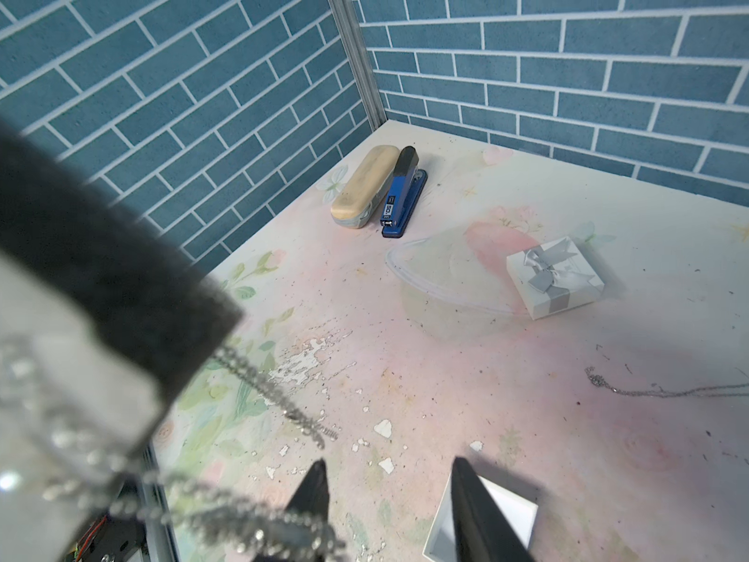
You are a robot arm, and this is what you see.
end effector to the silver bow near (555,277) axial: 265 millimetres
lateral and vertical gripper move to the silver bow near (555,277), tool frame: right by 194 millimetres and down by 59 millimetres
